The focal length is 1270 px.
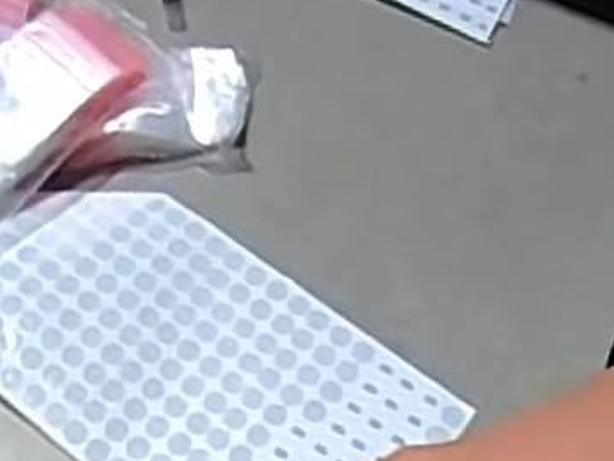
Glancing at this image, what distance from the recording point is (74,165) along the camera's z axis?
22.79 inches

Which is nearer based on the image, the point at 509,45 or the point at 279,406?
the point at 279,406

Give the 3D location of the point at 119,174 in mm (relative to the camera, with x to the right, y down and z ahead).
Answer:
(-87, -26, 581)

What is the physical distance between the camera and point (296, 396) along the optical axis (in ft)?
1.765

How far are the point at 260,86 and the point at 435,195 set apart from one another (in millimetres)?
100

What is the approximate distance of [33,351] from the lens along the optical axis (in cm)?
52.5

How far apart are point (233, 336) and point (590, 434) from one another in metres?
0.219

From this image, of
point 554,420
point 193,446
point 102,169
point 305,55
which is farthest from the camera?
point 305,55

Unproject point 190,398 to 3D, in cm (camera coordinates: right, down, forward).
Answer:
(-4.9, 7.1, 53.2)

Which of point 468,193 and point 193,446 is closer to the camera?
point 193,446

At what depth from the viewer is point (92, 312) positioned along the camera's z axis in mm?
540

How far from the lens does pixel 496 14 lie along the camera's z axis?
662mm

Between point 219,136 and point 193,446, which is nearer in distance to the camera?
point 193,446

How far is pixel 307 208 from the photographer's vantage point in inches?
23.34

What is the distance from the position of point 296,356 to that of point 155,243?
3.22 inches

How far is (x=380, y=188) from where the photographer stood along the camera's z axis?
1.982ft

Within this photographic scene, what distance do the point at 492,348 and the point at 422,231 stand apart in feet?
0.214

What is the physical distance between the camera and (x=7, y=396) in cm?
51.9

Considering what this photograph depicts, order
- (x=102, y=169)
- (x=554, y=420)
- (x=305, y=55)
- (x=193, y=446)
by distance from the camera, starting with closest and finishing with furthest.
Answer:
(x=554, y=420), (x=193, y=446), (x=102, y=169), (x=305, y=55)

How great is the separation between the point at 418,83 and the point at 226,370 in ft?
0.627

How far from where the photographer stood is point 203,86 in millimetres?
609

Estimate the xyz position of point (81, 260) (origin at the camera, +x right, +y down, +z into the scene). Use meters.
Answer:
(-0.099, 0.013, 0.552)

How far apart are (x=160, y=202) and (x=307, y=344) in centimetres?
9.5
